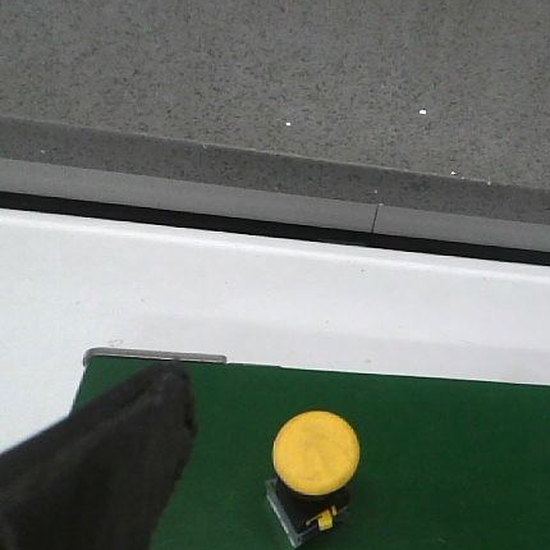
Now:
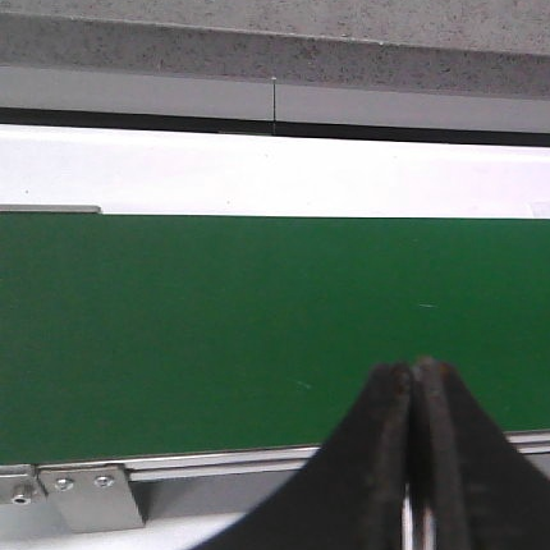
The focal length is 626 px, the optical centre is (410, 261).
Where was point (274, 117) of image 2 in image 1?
[372, 229]
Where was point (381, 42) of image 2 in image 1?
[489, 182]
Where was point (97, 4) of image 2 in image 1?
[227, 129]
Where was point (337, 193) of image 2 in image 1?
[428, 318]
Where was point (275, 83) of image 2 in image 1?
[380, 206]
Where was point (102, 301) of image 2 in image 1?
[228, 467]
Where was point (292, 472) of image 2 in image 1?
out of view
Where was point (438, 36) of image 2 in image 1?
[543, 176]
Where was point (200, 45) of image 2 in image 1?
[318, 174]
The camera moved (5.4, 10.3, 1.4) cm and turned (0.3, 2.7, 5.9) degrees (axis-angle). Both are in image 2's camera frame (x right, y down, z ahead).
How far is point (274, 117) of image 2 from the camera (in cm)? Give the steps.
In image 1: (372, 229)
Lens distortion: small
Corrected for the turn = (372, 229) rotated by (-0.3, -2.7, -5.9) degrees = (339, 238)
Parallax in y = 238 − 117 = 121 px
Pixels from centre = 238 − 261 = -23 px
Depth = (focal length × move down − pixels from centre × move ahead) ÷ parallax = (626 × 10.3 − (-23) × 1.4) ÷ 121 = (6447.8 − (-32.2)) ÷ 121 = 6480 ÷ 121 = 53.6 cm
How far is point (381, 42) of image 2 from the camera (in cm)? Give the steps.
In image 1: (489, 182)
Lens distortion: small
Corrected for the turn = (489, 182) rotated by (-0.3, -2.7, -5.9) degrees = (451, 180)
Parallax in y = 180 − 42 = 138 px
Pixels from centre = 180 − 261 = -81 px
Depth = (focal length × move down − pixels from centre × move ahead) ÷ parallax = (626 × 10.3 − (-81) × 1.4) ÷ 138 = (6447.8 − (-113.4)) ÷ 138 = 6561.2 ÷ 138 = 47.5 cm
